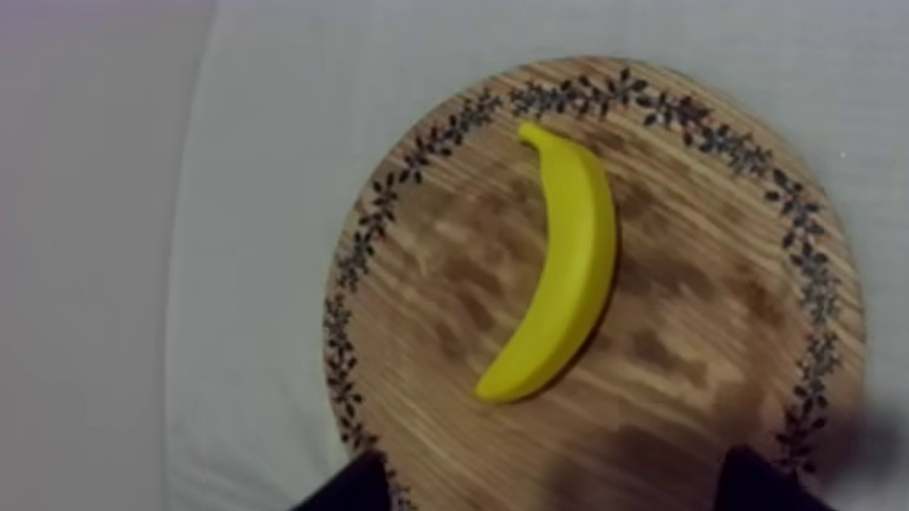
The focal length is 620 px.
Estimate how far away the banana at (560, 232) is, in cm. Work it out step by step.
True span ≈ 13.9 cm
Edges: (534, 391), (575, 144)
Span in the image = √((575 - 534)² + (391 - 144)²) = 250 px
Depth = focal length · true span / span in the image = 620 · 13.9 / 250 = 34.5 cm
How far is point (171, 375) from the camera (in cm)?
50.6
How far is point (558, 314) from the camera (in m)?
0.329
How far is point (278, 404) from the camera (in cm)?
45.1
